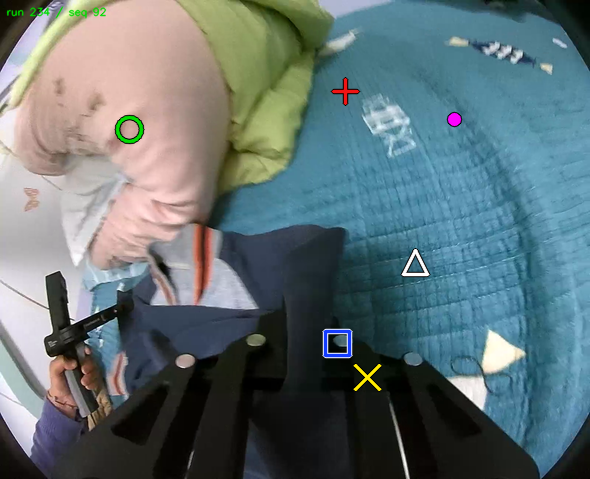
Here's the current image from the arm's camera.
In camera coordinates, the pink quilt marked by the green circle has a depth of 15 cm.
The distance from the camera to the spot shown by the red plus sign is 23 cm.
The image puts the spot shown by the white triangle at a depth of 12 cm.
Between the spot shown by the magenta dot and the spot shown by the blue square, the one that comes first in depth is the spot shown by the blue square.
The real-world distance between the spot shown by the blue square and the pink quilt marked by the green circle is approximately 23 cm.
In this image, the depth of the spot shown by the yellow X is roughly 6 cm.
